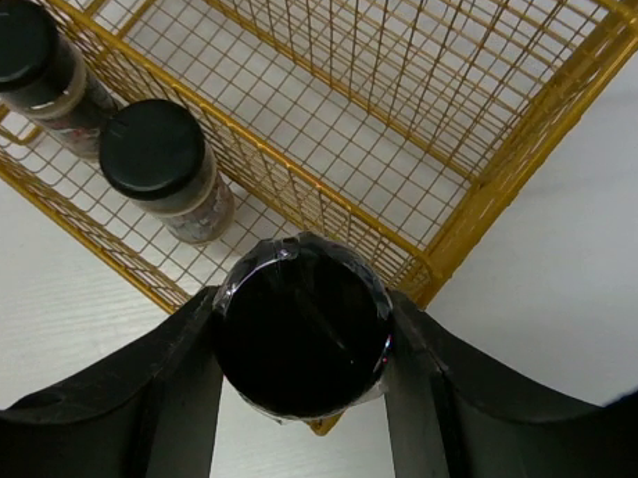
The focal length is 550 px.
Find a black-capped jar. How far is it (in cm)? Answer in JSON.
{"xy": [305, 358], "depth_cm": 12.0}
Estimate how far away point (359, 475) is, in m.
0.312
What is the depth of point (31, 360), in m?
0.336
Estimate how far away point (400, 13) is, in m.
0.357
